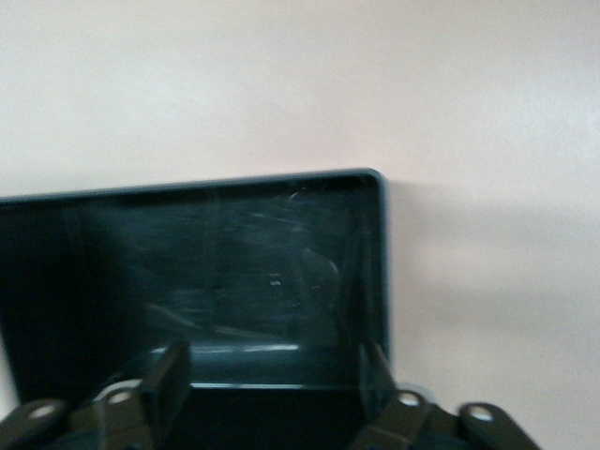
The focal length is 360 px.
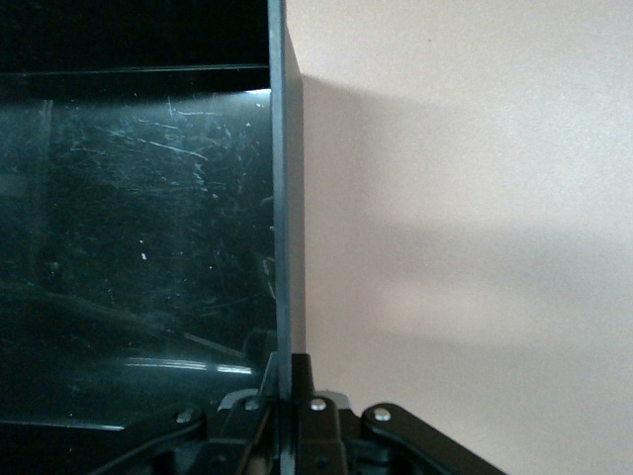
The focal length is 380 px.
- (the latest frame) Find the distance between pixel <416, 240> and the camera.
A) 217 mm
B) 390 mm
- A) 217 mm
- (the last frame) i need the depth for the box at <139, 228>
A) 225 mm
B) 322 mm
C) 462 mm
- A) 225 mm
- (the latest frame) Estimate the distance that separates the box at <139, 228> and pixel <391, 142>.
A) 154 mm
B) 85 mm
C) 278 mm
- A) 154 mm
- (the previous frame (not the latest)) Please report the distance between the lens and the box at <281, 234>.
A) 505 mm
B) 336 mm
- B) 336 mm
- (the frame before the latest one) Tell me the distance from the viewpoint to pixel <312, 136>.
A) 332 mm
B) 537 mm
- A) 332 mm
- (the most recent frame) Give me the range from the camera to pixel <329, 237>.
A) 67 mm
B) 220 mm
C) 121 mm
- B) 220 mm
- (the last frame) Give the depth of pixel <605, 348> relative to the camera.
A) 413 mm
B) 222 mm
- B) 222 mm
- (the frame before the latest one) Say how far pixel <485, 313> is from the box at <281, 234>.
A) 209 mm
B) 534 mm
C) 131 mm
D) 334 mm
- A) 209 mm
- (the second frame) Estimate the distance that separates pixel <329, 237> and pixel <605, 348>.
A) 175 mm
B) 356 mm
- A) 175 mm
